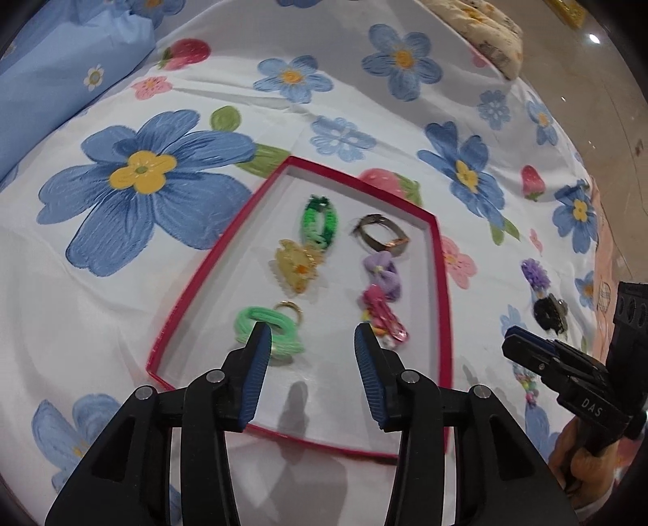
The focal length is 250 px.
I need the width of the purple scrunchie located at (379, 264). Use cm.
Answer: Just about 2.6 cm.
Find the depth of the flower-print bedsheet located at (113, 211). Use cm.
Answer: Its depth is about 18.7 cm.
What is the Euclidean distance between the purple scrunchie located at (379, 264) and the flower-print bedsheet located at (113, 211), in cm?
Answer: About 27.5 cm, straight-line.
